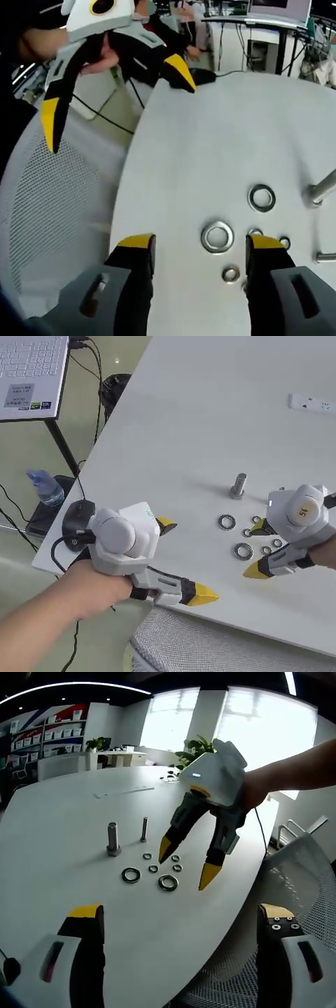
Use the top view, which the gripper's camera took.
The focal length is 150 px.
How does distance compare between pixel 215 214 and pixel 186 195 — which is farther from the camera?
pixel 186 195

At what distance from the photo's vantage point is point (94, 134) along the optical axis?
207mm

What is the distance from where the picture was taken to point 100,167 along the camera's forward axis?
0.723 ft

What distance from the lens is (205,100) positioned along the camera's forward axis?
0.861ft

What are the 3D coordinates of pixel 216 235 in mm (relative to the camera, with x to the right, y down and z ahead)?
(49, 72, 140)

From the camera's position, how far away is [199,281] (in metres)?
0.119

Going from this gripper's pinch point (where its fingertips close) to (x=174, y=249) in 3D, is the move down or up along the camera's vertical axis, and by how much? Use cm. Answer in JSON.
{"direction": "down", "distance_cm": 2.4}

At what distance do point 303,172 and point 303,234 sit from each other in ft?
0.282

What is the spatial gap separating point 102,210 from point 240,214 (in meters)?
0.191

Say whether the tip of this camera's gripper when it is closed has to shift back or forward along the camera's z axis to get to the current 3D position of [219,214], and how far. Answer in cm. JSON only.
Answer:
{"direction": "forward", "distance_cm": 2.9}

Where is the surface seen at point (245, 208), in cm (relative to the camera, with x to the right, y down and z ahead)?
(8.5, 4.6, 14.4)

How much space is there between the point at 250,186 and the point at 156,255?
0.454 ft

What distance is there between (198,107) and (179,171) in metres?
0.134

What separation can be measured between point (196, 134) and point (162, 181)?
3.46 inches

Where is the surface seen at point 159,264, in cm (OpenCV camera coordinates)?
(-1.4, 10.7, 14.0)

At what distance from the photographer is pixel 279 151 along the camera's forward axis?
0.543 ft

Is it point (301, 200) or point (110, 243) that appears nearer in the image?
point (301, 200)

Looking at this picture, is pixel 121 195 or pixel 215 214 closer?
pixel 215 214

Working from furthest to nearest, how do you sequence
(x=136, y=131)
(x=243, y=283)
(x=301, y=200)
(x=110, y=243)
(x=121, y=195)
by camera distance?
(x=136, y=131) → (x=121, y=195) → (x=110, y=243) → (x=301, y=200) → (x=243, y=283)

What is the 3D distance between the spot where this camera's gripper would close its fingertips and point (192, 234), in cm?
2.8

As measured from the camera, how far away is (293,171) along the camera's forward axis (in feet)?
0.473

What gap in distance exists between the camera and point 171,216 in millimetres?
167

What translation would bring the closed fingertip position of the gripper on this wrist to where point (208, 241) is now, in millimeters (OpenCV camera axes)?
(15, 14, 17)

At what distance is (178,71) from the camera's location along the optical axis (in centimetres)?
13.7

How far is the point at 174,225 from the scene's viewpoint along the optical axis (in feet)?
0.524

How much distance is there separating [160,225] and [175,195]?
0.133 ft

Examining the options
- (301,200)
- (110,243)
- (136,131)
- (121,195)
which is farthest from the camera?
(136,131)
